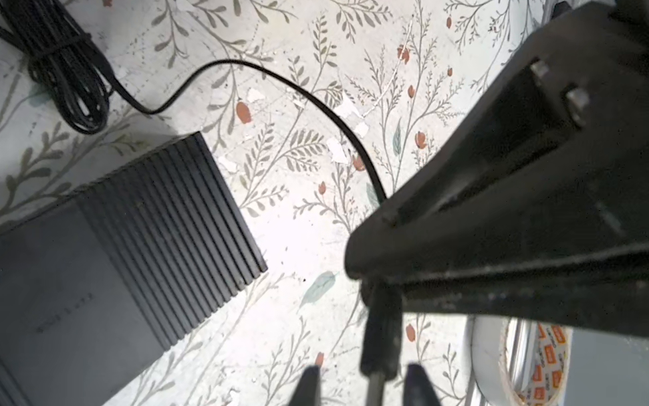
Looking at this photo, what's the depth of point <305, 362>? Tell me briefly. Roughly 25.4 cm.
Are the camera and the plug at <378, 344> more than 20 cm apart? (Y/N) N
Can you tell how far point <166, 163> is from the camera? Tell me briefly. Somewhere near 18.2 cm.
Could you estimate how far point <169, 110> is from the camera? Tell me briefly. Around 20.9 cm.
Say the depth of point <639, 111>. Tell me briefly. About 6.8 cm.
